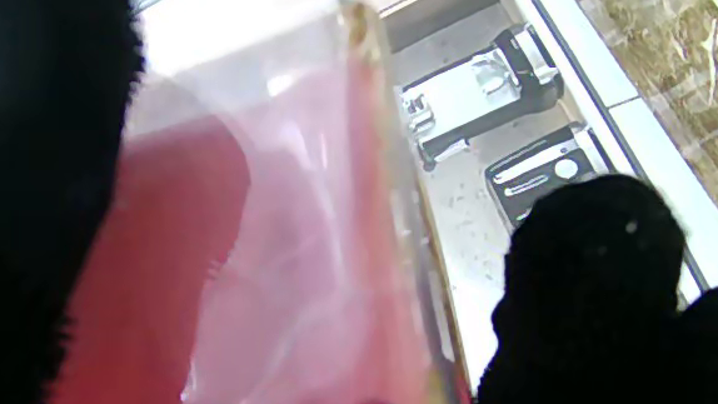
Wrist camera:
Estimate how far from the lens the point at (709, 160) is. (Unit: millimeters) 493 mm.
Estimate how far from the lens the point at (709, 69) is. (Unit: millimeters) 430 mm.
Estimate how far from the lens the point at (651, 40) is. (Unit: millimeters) 501 mm.
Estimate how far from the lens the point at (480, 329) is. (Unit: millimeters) 637 mm.
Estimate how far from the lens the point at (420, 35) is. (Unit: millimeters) 850 mm.
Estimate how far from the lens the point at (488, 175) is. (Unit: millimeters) 704 mm.
